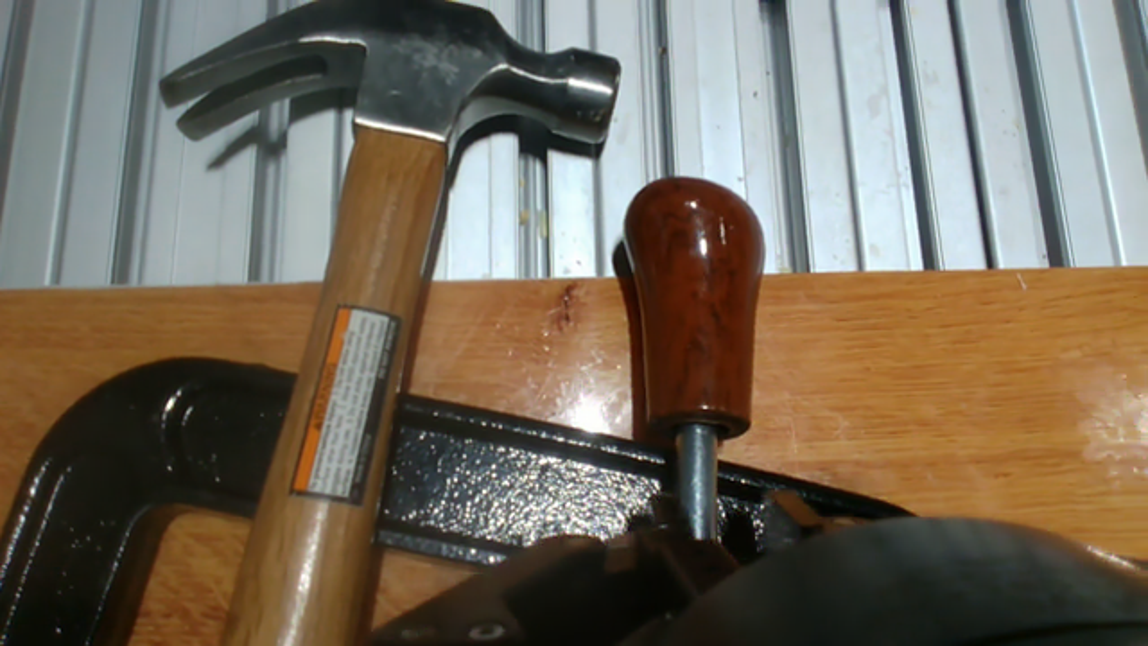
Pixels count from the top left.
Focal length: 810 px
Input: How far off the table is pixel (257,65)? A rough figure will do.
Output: 4 centimeters.
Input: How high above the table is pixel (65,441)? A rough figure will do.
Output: 2 centimeters.
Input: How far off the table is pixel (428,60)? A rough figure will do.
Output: 4 centimeters.
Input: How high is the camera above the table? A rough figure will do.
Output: 26 centimeters.
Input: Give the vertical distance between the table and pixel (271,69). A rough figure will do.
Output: 3 centimeters.
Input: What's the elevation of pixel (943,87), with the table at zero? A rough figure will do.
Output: 0 centimeters.
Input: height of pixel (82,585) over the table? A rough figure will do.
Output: 2 centimeters.
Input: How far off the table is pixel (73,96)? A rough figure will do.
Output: 0 centimeters.
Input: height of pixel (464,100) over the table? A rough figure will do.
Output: 3 centimeters.
